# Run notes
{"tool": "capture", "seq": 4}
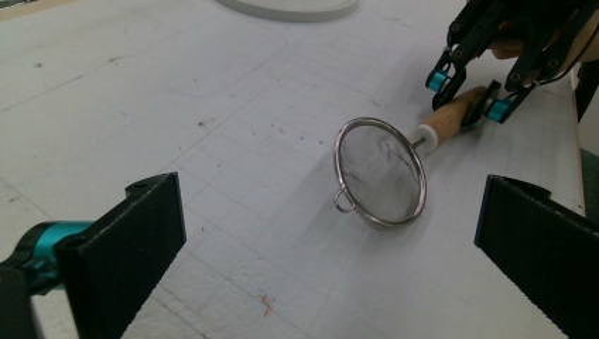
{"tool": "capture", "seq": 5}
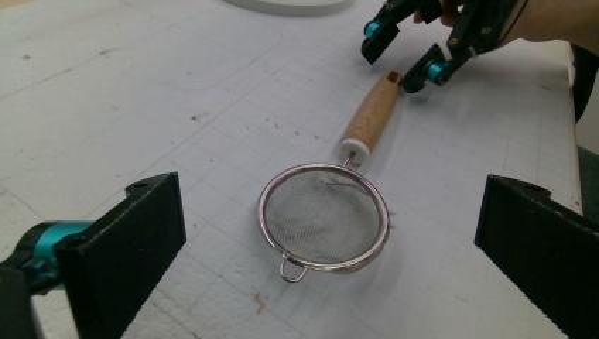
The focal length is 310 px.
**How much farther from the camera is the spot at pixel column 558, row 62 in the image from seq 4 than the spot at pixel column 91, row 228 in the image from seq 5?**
149 millimetres

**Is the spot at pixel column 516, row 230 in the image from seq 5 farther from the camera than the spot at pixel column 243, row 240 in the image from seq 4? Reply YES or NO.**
NO

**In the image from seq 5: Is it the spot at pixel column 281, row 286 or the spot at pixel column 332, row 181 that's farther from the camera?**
the spot at pixel column 332, row 181

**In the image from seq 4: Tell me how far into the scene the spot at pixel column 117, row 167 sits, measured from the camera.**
191 millimetres

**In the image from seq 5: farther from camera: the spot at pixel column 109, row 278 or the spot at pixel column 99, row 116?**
the spot at pixel column 99, row 116

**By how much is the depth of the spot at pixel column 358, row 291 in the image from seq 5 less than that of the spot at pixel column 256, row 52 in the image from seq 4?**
152 millimetres

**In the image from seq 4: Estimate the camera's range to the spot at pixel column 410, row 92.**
290 millimetres

